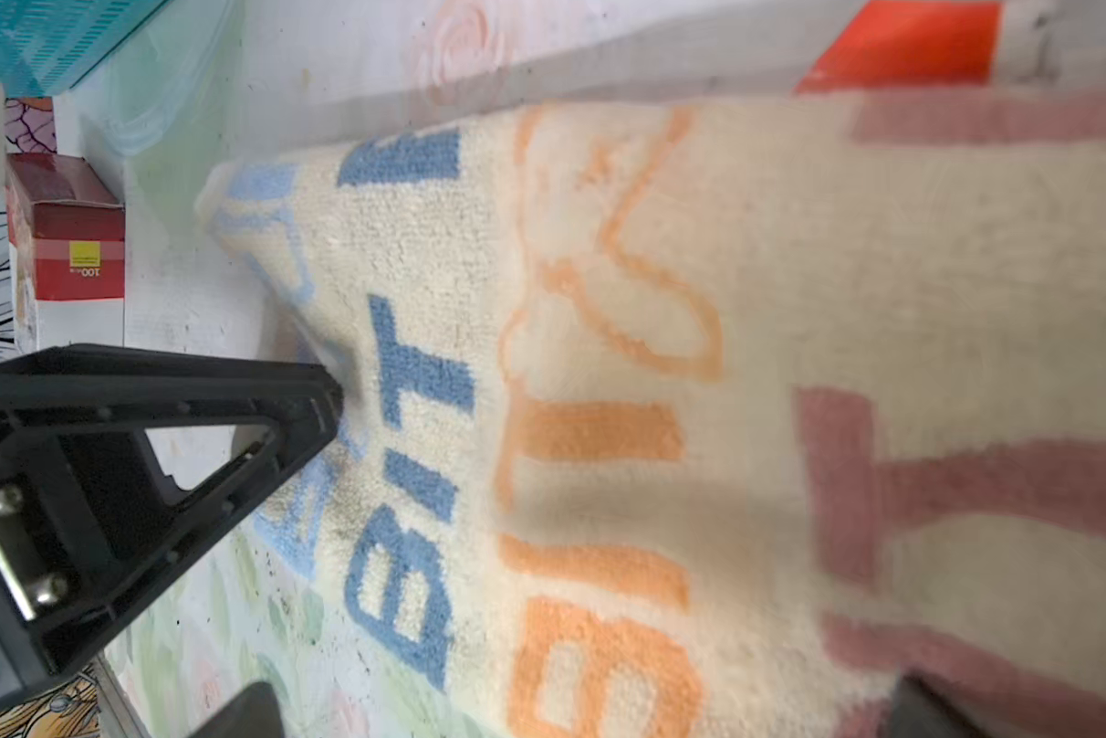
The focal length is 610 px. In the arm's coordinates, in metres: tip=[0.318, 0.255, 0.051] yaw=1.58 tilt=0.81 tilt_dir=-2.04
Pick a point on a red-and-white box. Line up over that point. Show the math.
Red-and-white box: pixel (62, 207)
Going straight down, the gripper lands at: (678, 638)
Offset right in the image ≈ -0.414 m
Offset up in the image ≈ 0.104 m
Image right, in the arm's axes = (cos(yaw), sin(yaw)) = (cos(1.58), sin(1.58)) = (-0.009, 1.000)
Image up, in the arm's axes = (-sin(yaw), cos(yaw)) = (-1.000, -0.009)
Move = offset right · image right + offset up · image up = -0.414 · (-0.009, 1.000) + 0.104 · (-1.000, -0.009) = (-0.100, -0.415) m
Goal = tip + move = (0.318, 0.255) + (-0.100, -0.415) = (0.218, -0.160) m
Length of the move = √((-0.100)² + (-0.415)²) = 0.427 m
Lined up already (within 0.02 m)? 0.427 ≥ 0.02, so no
